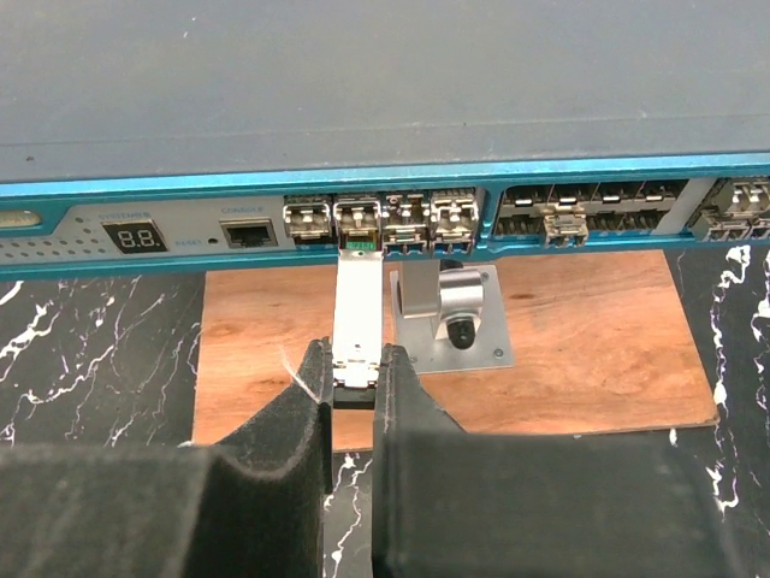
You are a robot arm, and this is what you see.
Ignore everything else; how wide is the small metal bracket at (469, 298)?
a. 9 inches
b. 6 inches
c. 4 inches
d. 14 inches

c. 4 inches

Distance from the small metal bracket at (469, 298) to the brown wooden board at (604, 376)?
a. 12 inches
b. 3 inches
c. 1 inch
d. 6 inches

d. 6 inches

